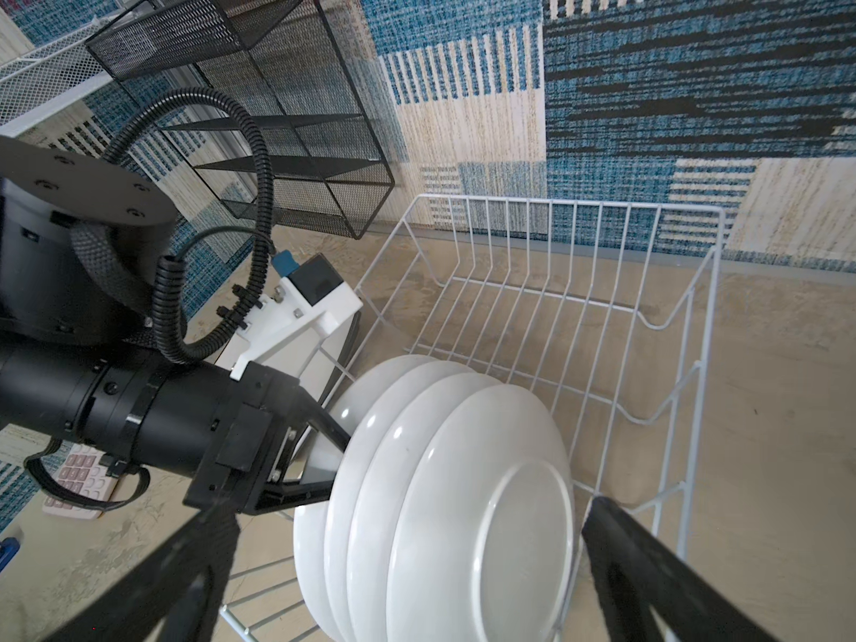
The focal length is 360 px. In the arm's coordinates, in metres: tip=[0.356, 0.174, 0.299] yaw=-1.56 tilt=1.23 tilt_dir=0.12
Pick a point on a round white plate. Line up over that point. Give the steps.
Round white plate: pixel (415, 426)
Going straight down, the gripper lands at: (483, 593)
Offset right in the image ≈ -0.022 m
Offset up in the image ≈ 0.068 m
Image right, in the arm's axes = (cos(yaw), sin(yaw)) = (cos(-1.56), sin(-1.56)) = (0.011, -1.000)
Image up, in the arm's axes = (-sin(yaw), cos(yaw)) = (1.000, 0.011)
Move = offset right * image right + offset up * image up = -0.022 * (0.011, -1.000) + 0.068 * (1.000, 0.011) = (0.068, 0.023) m
Target = tip + move = (0.356, 0.174) + (0.068, 0.023) = (0.424, 0.197) m
Length of the move = sqrt(0.068^2 + 0.023^2) = 0.072 m
Lined up to begin with (within 0.02 m)? 0.072 >= 0.02, so no
